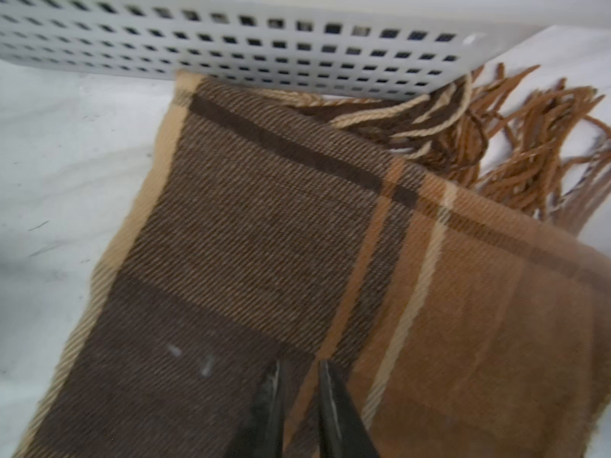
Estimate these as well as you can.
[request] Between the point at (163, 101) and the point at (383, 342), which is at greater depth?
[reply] the point at (163, 101)
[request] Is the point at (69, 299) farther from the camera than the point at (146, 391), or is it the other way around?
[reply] the point at (69, 299)
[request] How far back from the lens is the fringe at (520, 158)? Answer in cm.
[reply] around 16.5 cm
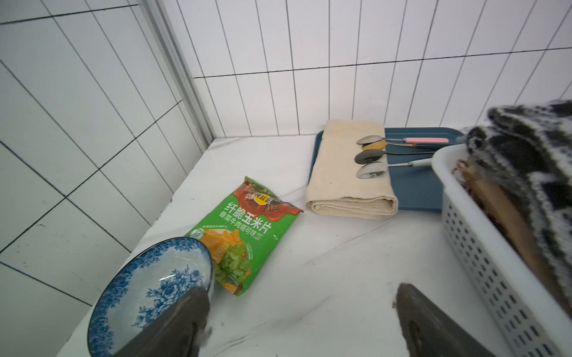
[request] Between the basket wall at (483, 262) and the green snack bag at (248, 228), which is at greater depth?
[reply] the green snack bag
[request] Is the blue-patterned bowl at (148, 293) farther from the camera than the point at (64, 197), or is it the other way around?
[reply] the point at (64, 197)
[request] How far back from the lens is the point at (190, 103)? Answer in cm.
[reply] around 51.3 cm
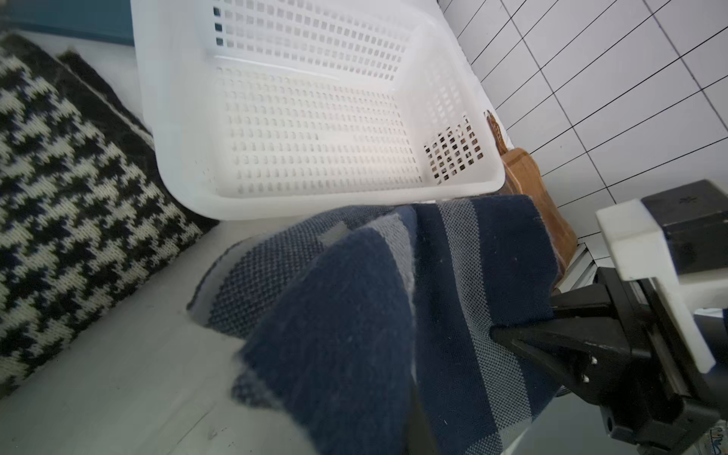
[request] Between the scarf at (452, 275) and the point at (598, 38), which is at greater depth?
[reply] the point at (598, 38)
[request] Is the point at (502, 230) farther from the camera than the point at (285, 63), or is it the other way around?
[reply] the point at (285, 63)
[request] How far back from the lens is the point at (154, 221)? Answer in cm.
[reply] around 19.4 cm
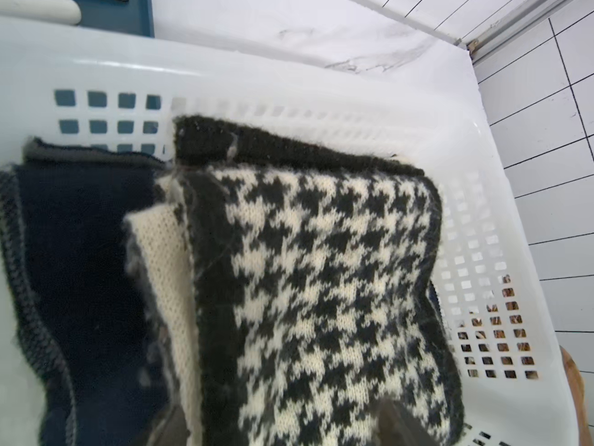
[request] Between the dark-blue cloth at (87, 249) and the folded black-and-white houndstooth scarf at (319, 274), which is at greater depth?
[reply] the folded black-and-white houndstooth scarf
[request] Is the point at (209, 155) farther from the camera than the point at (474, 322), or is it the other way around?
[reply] the point at (474, 322)
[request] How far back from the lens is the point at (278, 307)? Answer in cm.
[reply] around 14.6 cm
